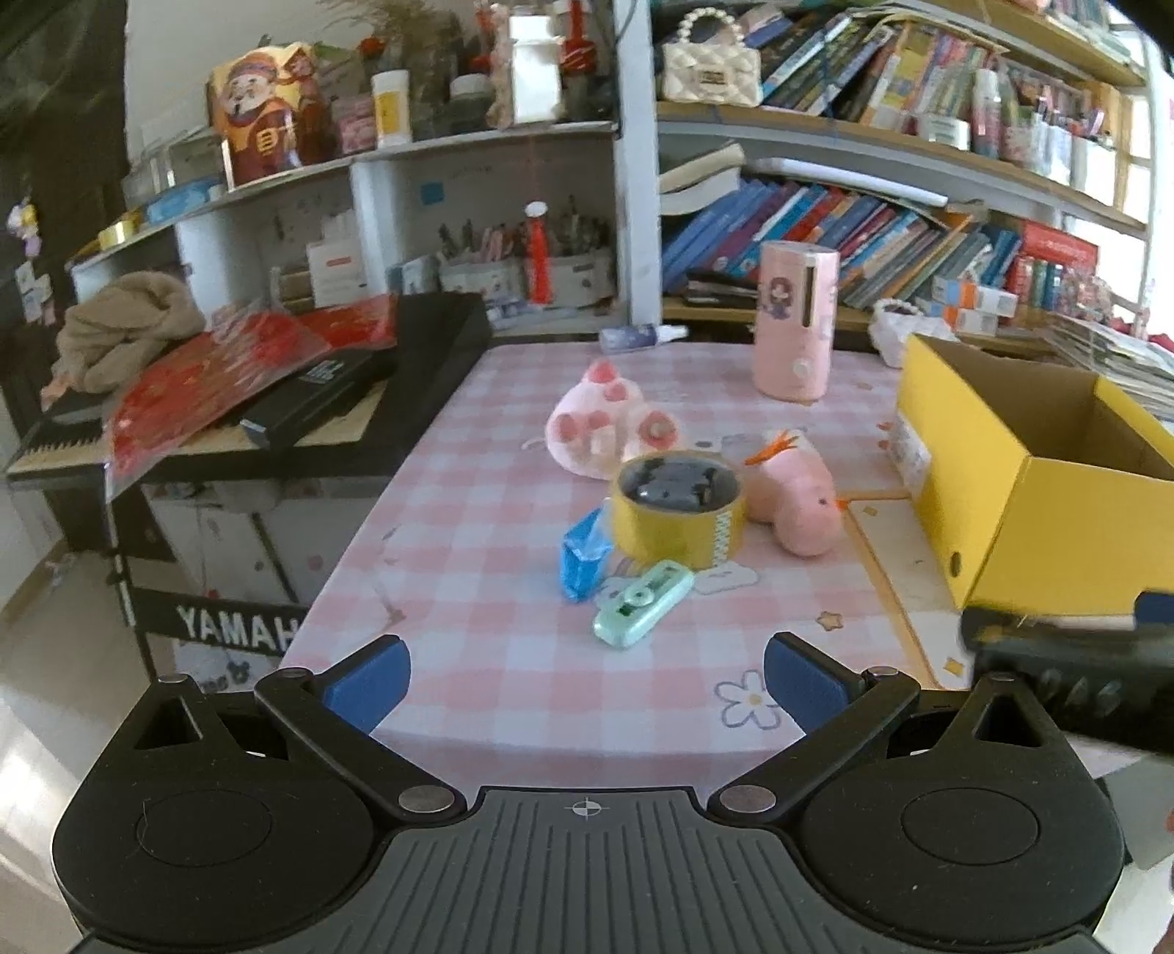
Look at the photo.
Which side of the pink humidifier is the inner side, facing the blue packet at (584, 562), in the image, right or left? Answer: Left
If a gradient fades the image to black at its bottom edge, which of the blue packet at (584, 562) or the pink humidifier would be dimmed more? Answer: The blue packet
After trading the spots of the blue packet at (584, 562) and the pink humidifier, which way would the blue packet at (584, 562) have moved in the picture, left or right? Answer: Right
Which half of the photo, left or right, would you crop off to keep the pink chick plush at (797, 492)? Answer: Left
